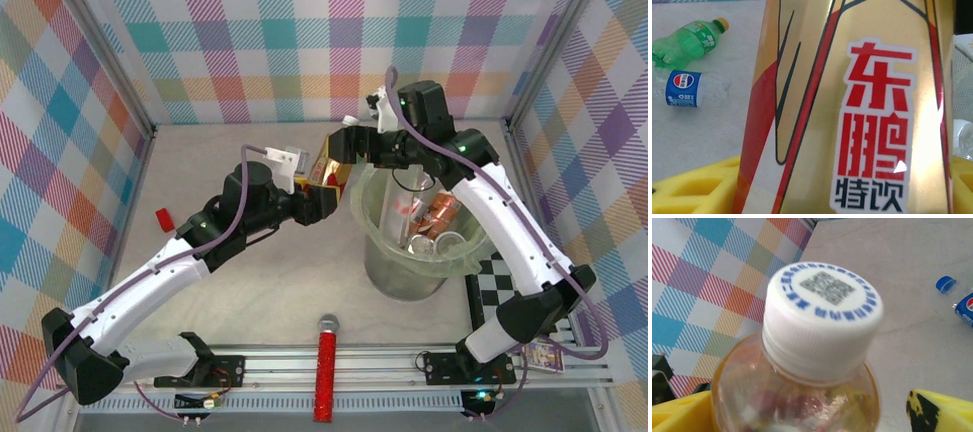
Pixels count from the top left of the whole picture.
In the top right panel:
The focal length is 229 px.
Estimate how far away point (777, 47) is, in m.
0.063
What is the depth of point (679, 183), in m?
0.064
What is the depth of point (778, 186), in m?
0.056
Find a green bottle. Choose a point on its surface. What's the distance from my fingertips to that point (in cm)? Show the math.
Where the fingertips would meet: at (836, 163), depth ≈ 9.3 cm
Green bottle: at (688, 44), depth ≈ 39.6 cm
Forward = object depth − fingertip depth = 39.6 − 9.3 = 30.3 cm
Right of the fingertips ≈ -25.7 cm
Down from the fingertips ≈ -9.2 cm
Total distance = √(forward² + right² + down²) = √(30.3² + (-25.7)² + (-9.2)²) = 40.8 cm
